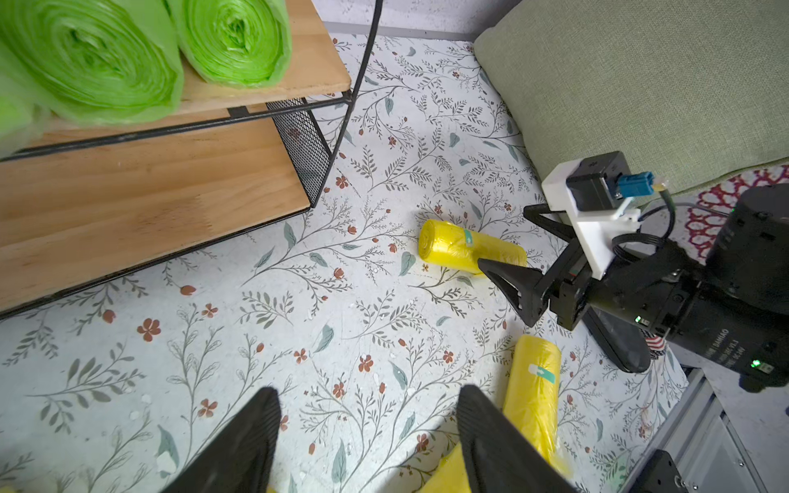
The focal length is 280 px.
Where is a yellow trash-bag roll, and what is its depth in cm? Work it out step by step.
Pixel: (453, 247)
Edges: (468, 271), (477, 233)
Apparent span = sqrt((477 - 468)^2 + (271 - 233)^2) = 39 px
Real span: about 4.6 cm
Depth = focal length * real span / apparent span = 280 * 4.6 / 39 = 33.0 cm
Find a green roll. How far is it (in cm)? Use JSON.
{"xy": [234, 35], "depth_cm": 12.7}
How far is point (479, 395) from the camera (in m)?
0.09
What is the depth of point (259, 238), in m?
0.28
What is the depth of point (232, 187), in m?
0.28
